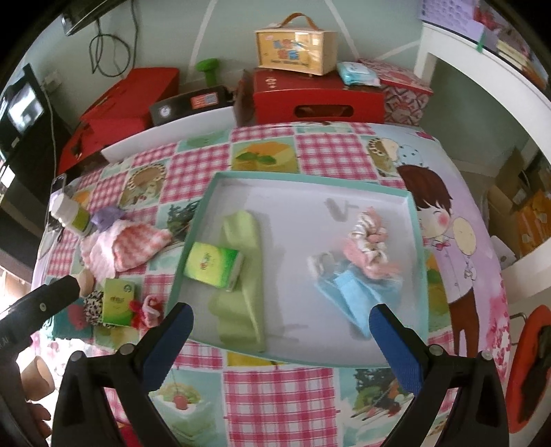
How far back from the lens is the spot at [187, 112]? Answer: 37.9 centimeters
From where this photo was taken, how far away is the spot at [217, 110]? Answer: 38.3 centimeters
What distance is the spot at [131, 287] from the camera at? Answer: 23.6 centimeters
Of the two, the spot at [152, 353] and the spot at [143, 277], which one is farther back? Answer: The spot at [143, 277]
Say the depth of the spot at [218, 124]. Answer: 40.9 centimeters
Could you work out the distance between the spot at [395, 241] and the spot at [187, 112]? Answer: 48.2 centimeters
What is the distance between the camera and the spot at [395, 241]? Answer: 25.6 centimeters
